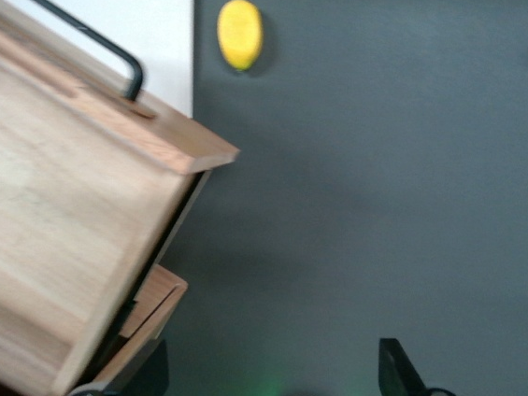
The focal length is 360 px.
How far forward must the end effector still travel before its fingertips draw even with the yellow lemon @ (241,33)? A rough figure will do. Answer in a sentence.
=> Projected onto the approach axis, the distance from the fingertips to the yellow lemon @ (241,33) comes to 0.34m.
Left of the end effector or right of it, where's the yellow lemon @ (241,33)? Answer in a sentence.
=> The side of the gripper that the yellow lemon @ (241,33) is on is the left.
